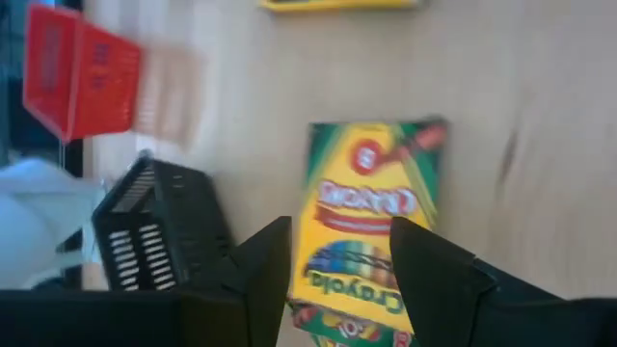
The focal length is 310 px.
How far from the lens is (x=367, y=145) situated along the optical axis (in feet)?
0.509

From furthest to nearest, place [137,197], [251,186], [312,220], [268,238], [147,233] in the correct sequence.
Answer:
[147,233]
[137,197]
[251,186]
[312,220]
[268,238]

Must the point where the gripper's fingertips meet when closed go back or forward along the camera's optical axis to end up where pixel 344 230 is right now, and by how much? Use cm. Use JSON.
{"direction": "forward", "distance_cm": 4.8}

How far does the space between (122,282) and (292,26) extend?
238 millimetres

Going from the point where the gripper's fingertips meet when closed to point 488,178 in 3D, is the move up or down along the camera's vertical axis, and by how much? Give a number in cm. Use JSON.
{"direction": "up", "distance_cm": 1.8}

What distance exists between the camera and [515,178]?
5.14 inches

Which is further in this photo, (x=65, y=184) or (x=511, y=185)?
(x=65, y=184)

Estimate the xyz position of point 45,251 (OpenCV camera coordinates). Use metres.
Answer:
(-0.264, 0.074, 0.307)

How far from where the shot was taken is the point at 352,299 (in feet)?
0.502

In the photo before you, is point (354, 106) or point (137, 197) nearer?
point (354, 106)

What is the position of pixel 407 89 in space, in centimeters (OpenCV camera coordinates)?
(4.8, -4.4, 15.6)

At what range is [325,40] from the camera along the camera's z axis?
0.183m

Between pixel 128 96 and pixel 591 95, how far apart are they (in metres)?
0.356

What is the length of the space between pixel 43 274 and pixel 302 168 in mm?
337

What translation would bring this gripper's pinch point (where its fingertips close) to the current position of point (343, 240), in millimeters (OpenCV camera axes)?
(6, 13, 48)

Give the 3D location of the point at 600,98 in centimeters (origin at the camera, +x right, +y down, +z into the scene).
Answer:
(10.7, -2.9, 11.4)

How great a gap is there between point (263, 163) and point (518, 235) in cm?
15.2

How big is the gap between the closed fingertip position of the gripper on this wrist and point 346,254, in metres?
0.051

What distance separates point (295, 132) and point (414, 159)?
83 mm

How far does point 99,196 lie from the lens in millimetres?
356

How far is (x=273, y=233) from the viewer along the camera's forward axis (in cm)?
8.9

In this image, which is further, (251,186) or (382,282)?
(251,186)

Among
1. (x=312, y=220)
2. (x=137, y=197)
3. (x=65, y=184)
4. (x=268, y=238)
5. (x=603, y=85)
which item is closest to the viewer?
(x=268, y=238)

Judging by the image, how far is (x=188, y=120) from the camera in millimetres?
267

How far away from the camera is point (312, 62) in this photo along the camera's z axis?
18.9cm

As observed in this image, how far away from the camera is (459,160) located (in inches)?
5.64

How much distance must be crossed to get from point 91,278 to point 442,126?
1.562 ft
